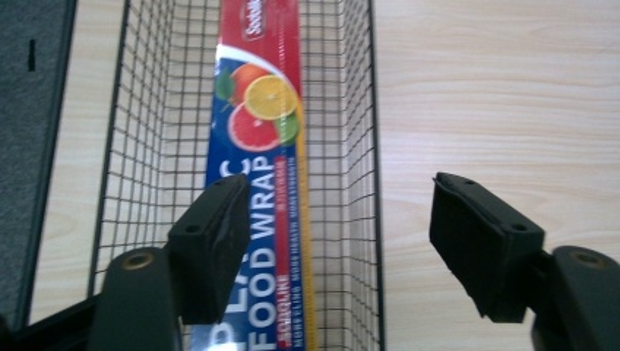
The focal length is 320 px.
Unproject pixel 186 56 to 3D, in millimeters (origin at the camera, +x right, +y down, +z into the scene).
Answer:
(-100, -97, 257)

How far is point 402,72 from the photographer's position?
27.8 cm

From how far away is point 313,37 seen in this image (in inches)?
10.78

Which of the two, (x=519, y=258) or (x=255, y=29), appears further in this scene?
(x=255, y=29)

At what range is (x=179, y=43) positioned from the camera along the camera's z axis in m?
0.258

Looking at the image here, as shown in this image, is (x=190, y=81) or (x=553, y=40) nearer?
(x=190, y=81)

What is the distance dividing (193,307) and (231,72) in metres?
0.137

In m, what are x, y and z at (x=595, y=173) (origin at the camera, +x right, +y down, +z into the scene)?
(0.256, -0.001, 0.280)

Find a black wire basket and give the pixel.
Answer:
[357,146]

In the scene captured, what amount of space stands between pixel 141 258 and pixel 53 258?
22.1 centimetres

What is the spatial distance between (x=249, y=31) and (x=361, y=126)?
4.76 inches

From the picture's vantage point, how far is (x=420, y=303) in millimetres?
243

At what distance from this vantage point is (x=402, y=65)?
0.279 metres

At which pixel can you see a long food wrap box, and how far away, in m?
(261, 146), 0.159 m

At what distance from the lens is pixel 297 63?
0.605 ft

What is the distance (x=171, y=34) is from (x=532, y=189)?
1.088ft

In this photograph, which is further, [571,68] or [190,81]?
[571,68]

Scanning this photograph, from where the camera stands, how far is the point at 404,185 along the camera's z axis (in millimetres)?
259

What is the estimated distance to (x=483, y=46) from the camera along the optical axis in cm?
29.1
